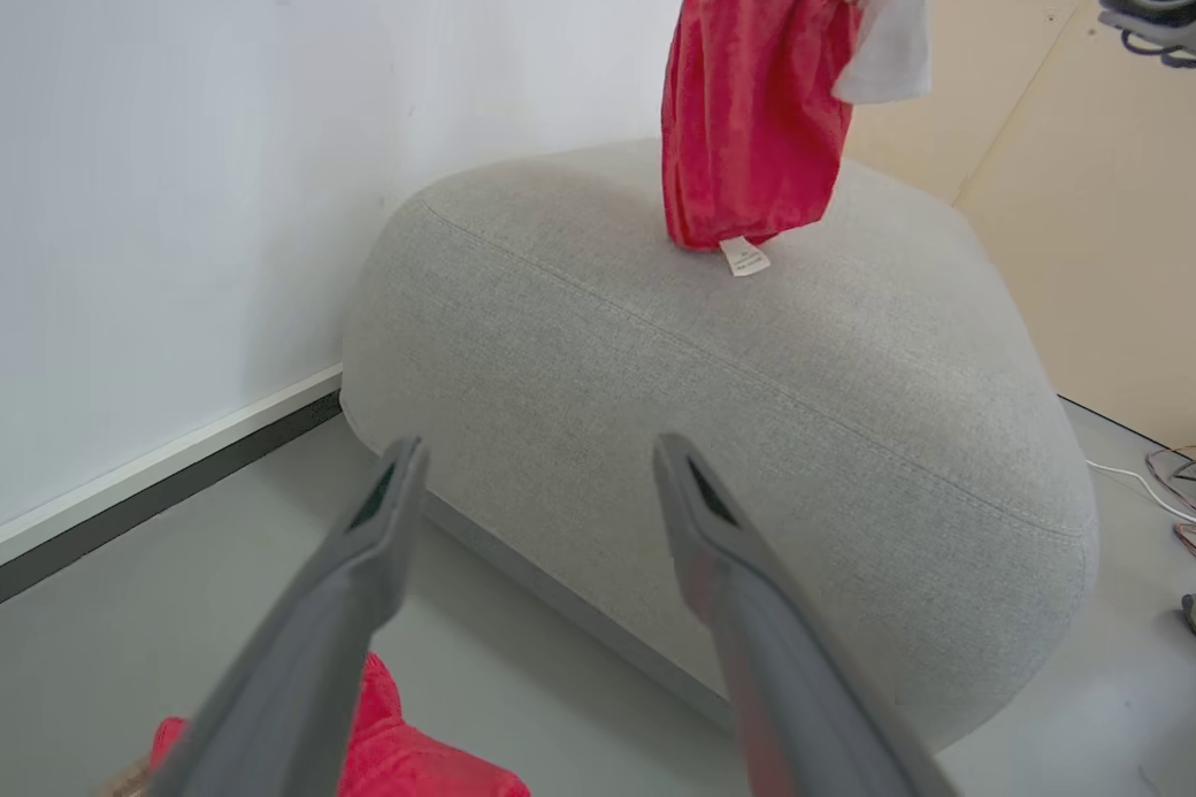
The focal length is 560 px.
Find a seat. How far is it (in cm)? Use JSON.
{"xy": [711, 405], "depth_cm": 34.8}
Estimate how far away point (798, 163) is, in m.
0.352
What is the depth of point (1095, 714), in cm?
61.8
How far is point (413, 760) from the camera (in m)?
0.270
